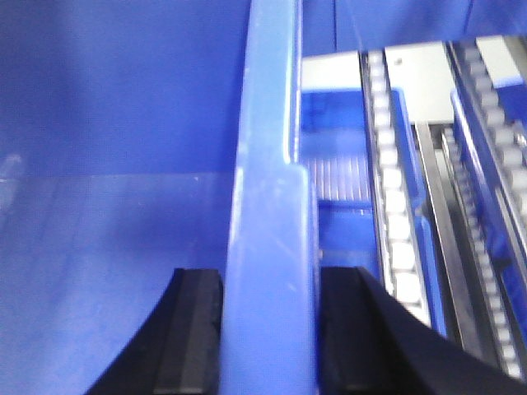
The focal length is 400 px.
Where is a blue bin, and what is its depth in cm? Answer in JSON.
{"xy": [268, 188], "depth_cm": 10.9}
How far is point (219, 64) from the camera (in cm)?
23.5
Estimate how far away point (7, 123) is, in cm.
27.0
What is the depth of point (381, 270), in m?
0.417
